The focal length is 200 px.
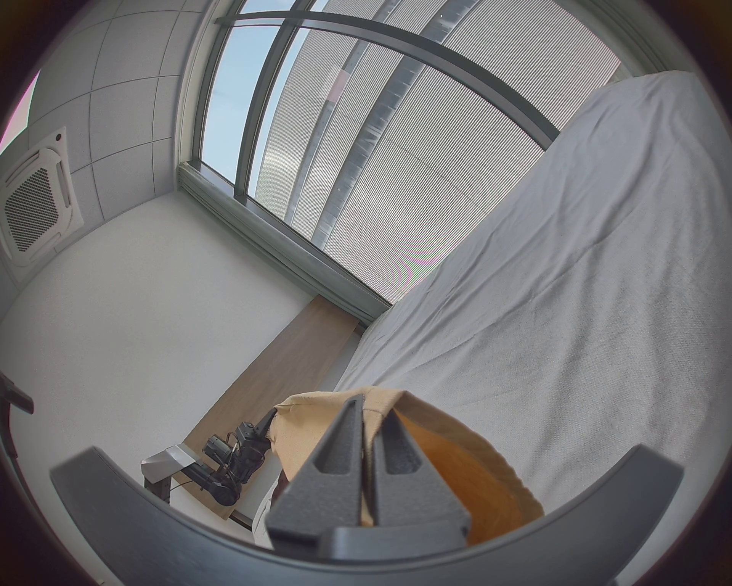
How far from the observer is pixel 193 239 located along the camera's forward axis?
134.6 cm

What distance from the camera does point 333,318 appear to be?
1470 mm

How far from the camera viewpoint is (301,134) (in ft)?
3.423

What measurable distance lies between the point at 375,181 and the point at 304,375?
1227 mm

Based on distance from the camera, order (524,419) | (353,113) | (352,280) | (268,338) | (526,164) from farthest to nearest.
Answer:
1. (352,280)
2. (268,338)
3. (353,113)
4. (526,164)
5. (524,419)

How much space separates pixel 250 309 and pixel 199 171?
65.37 inches

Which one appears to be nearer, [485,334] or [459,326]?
[485,334]

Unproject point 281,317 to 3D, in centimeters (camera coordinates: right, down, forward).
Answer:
(-61.1, 17.2, 136.0)

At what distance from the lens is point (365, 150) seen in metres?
0.980

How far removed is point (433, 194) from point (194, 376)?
167.2cm

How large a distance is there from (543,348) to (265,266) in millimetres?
1770

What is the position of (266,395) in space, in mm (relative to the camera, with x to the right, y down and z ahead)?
(-550, 561, 952)

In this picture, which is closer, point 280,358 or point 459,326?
point 459,326

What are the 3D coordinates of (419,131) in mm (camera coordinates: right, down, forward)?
(280, -833, 820)

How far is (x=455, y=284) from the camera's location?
0.636m

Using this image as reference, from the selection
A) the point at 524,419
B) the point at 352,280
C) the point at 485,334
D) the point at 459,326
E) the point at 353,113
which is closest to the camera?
the point at 524,419

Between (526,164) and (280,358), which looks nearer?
(526,164)

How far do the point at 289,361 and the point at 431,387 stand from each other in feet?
3.247

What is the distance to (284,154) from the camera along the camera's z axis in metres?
1.172

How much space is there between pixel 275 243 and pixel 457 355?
142.5cm

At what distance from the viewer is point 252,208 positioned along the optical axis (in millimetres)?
1480

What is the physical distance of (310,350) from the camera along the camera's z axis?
48.74 inches

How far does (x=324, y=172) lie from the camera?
1.147 m
